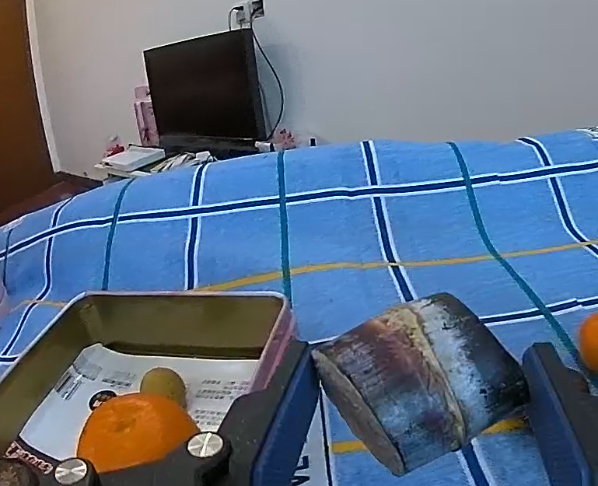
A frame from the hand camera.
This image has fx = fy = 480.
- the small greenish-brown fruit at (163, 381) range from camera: 237 mm.
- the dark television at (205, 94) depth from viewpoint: 1954 mm.
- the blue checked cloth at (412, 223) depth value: 369 mm.
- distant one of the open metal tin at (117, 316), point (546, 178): Point (546, 178).
